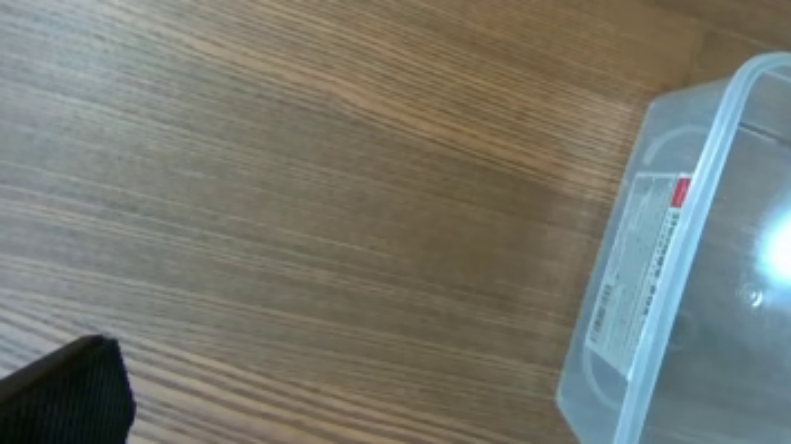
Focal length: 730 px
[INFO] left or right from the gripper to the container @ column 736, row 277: Right
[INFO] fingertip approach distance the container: 22.4 cm
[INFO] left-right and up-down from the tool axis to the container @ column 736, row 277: Right by 13.2 cm / down by 16.3 cm
